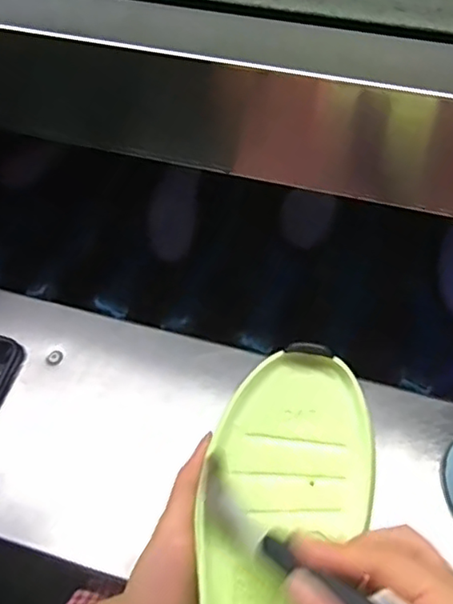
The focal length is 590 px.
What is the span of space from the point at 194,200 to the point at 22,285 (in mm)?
273

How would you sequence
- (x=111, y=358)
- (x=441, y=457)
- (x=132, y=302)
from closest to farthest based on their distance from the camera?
1. (x=441, y=457)
2. (x=111, y=358)
3. (x=132, y=302)

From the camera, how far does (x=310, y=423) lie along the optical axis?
34.1 cm

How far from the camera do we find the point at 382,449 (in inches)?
24.11

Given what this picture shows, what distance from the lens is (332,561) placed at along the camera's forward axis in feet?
0.901

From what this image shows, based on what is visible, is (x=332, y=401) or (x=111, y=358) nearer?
(x=332, y=401)

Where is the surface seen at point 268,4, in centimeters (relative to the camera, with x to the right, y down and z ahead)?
(2.5, -17.7, 33.0)

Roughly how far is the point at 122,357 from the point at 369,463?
0.409m

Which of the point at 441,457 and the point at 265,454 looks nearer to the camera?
the point at 265,454

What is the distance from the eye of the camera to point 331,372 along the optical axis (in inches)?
13.13

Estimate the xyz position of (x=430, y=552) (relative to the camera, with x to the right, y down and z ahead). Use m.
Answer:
(0.093, 0.111, 0.282)

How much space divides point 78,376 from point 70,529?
15.1 cm

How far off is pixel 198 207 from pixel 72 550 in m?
0.409

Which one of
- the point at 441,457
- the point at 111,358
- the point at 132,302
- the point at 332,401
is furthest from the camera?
the point at 132,302

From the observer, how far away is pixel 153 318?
0.776 meters

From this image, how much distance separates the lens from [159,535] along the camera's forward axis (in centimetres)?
34.6

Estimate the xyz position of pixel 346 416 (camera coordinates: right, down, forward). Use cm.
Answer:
(6.7, 6.1, 33.5)

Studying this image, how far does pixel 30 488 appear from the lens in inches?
25.47

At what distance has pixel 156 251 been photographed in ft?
2.685

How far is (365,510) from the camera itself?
1.076ft

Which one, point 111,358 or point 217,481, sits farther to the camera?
point 111,358

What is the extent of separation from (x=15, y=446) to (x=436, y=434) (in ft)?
1.424

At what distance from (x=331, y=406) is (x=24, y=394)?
1.498 ft
